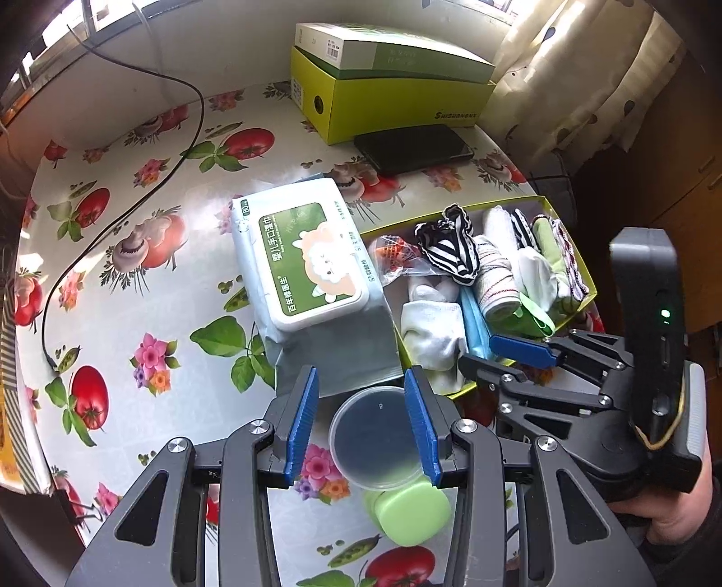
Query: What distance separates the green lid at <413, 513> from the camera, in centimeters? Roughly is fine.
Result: 14
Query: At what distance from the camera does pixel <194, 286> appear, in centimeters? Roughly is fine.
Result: 23
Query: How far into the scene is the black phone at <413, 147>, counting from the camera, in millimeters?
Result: 315
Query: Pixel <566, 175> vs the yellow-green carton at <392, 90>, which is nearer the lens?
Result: yellow-green carton at <392, 90>
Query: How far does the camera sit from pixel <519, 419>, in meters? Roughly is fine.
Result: 0.10
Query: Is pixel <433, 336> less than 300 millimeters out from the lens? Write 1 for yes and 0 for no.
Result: 1
